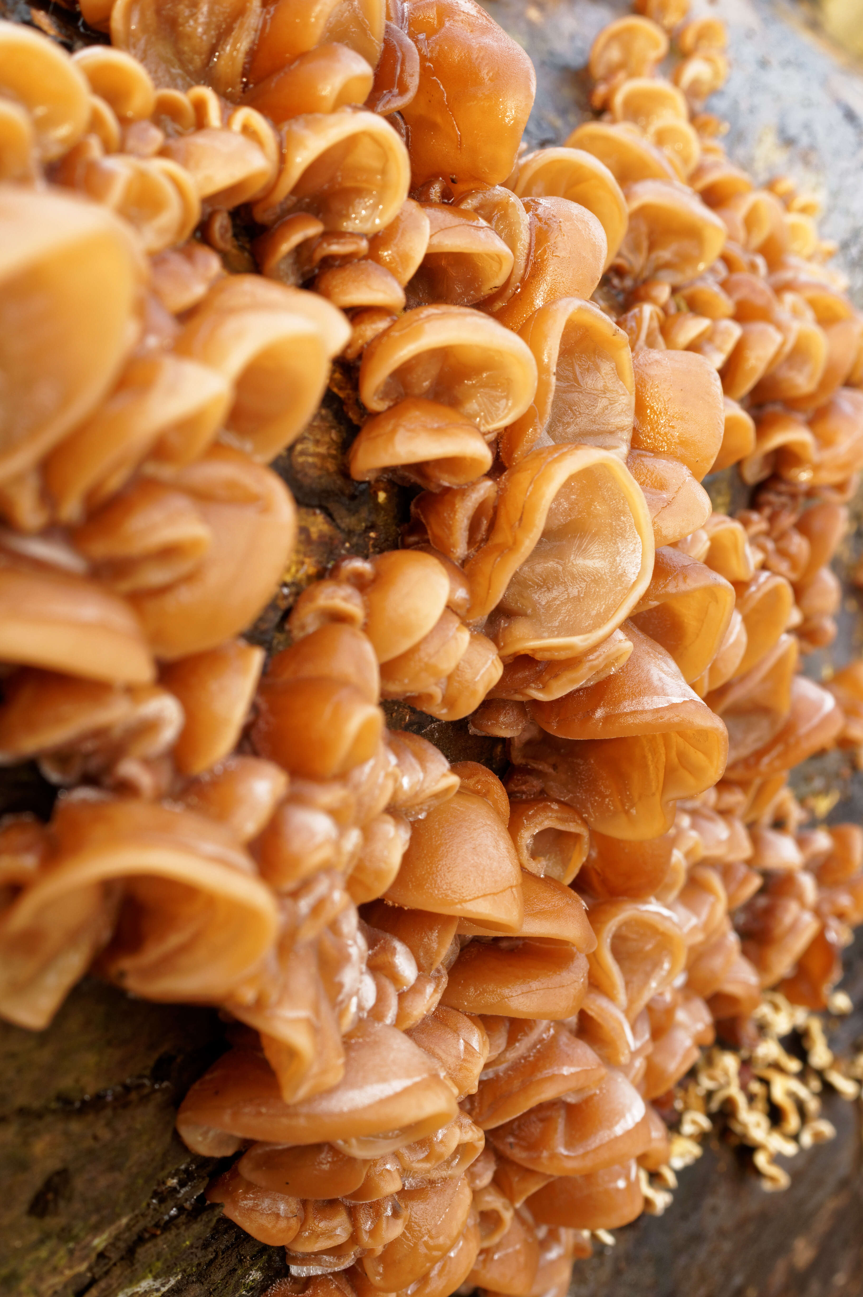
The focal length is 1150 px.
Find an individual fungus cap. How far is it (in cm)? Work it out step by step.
Location: (338, 1113)
Opposite edges: (180, 1108), (450, 1090)
Apparent size = √((450 - 180)² + (1108 - 1090)²) = 271 px
Physical size ≈ 4.2 cm
Depth = focal length · physical size / apparent size = 1150 · 4.2 / 271 = 17.8 cm
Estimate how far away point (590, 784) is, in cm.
23.6
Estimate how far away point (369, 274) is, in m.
0.18
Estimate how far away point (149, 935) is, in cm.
15.6
